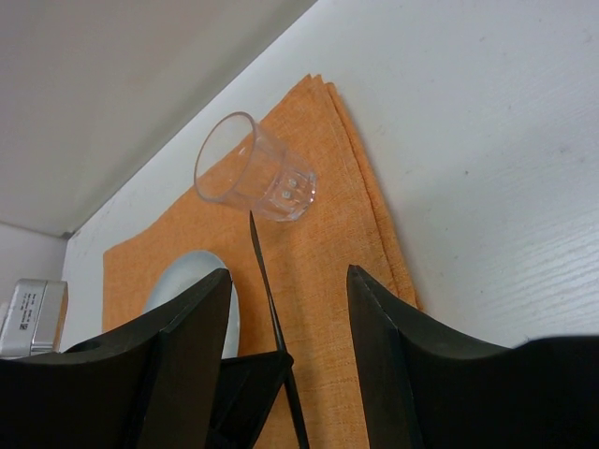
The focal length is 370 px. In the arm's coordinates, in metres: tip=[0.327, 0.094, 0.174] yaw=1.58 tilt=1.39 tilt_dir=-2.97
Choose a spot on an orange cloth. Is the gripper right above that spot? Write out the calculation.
Orange cloth: pixel (346, 228)
Going straight down, the gripper lands at: (436, 327)
Offset right in the image ≈ -0.055 m
Offset up in the image ≈ 0.086 m
Image right, in the arm's axes = (cos(yaw), sin(yaw)) = (cos(1.58), sin(1.58)) = (-0.009, 1.000)
Image up, in the arm's axes = (-sin(yaw), cos(yaw)) = (-1.000, -0.009)
Move = offset right × image right + offset up × image up = -0.055 × (-0.009, 1.000) + 0.086 × (-1.000, -0.009) = (-0.086, -0.056) m
Goal = tip + move = (0.327, 0.094) + (-0.086, -0.056) = (0.241, 0.038) m
Length of the move = √((-0.086)² + (-0.056)²) = 0.103 m
Lined up (within 0.02 m)? 0.103 ≥ 0.02, so no
